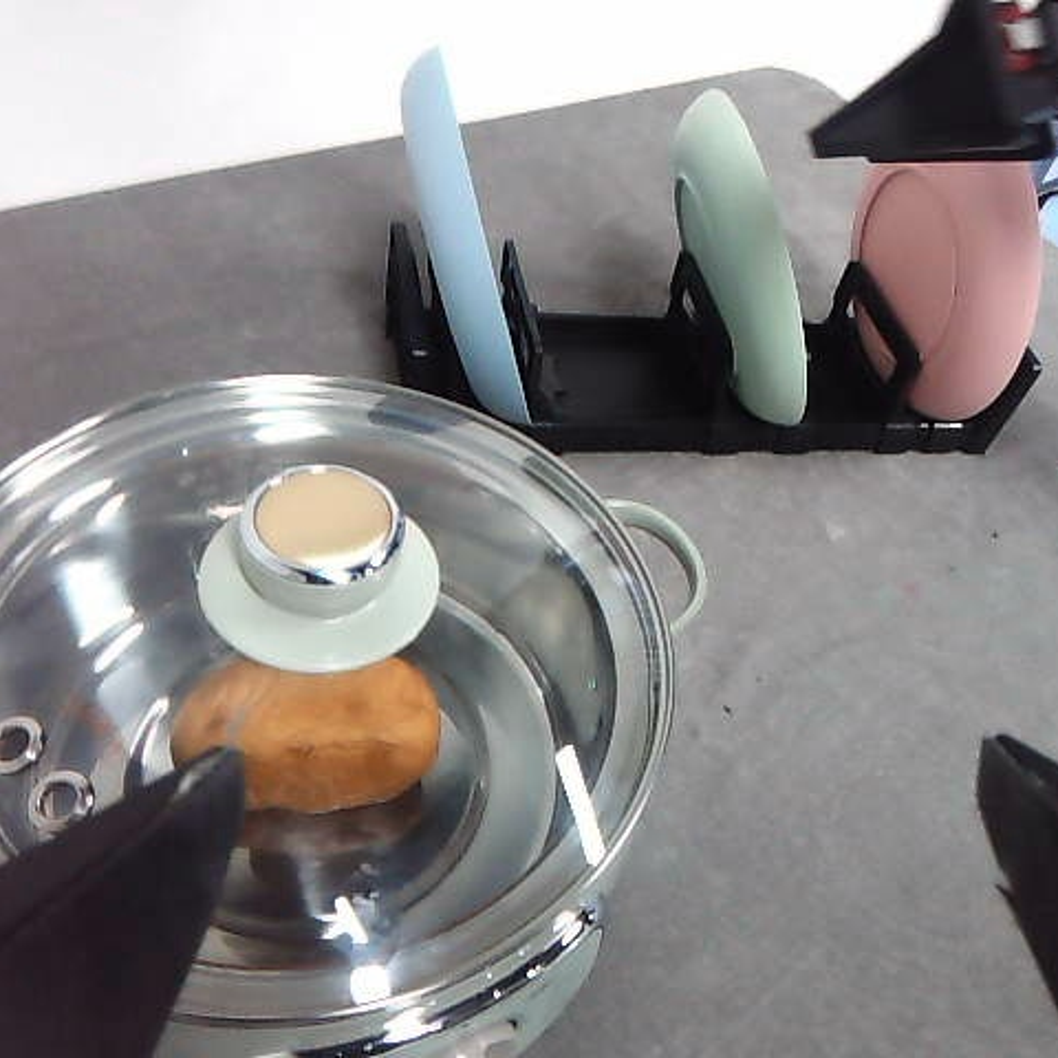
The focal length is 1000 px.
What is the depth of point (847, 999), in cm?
43.2
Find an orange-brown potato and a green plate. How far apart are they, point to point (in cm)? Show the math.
Orange-brown potato: at (314, 739), depth ≈ 35.4 cm
Green plate: at (741, 252), depth ≈ 53.5 cm
Difference in the image plane ≈ 28.0 cm
Depth difference = 53.5 - 35.4 = 18.1 cm
Distance = √(difference in the image plane² + depth difference²) = √(28.0² + 18.1²) = 33.3 cm
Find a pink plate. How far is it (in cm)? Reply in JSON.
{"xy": [948, 289], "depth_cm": 58.7}
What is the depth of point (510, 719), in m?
0.443
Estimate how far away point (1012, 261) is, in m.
0.549
